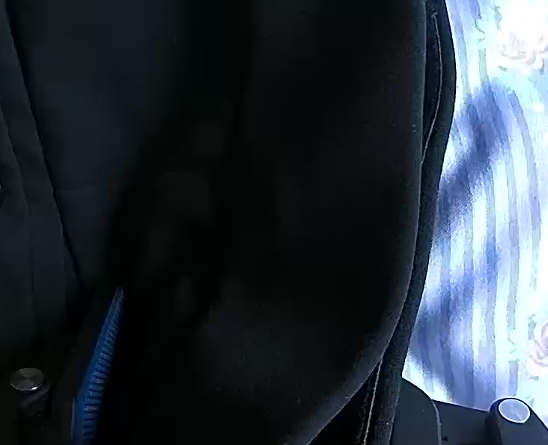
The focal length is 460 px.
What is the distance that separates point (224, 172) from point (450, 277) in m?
0.055

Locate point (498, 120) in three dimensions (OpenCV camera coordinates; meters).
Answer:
(0.052, -0.022, 0.096)

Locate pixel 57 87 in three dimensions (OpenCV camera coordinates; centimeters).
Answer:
(-4.8, -3.0, 9.1)

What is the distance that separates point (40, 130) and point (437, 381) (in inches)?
4.22

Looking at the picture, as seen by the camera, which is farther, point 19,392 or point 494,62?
point 494,62

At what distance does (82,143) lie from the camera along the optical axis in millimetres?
94

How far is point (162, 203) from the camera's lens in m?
0.093

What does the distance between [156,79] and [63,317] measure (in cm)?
5.8

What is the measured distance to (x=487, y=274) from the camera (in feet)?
0.301

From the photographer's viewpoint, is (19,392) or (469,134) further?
(469,134)

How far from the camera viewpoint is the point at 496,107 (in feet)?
0.314

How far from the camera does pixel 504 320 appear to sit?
0.092 metres

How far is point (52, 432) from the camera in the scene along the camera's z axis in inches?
2.41

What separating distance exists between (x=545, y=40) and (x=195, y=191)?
9.3 cm

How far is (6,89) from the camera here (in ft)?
0.298

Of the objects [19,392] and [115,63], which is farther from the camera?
[115,63]

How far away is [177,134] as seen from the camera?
3.74 inches

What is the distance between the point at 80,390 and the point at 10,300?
1.53 inches

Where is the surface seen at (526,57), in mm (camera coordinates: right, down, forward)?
(63, -37, 95)

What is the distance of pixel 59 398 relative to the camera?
2.62 inches
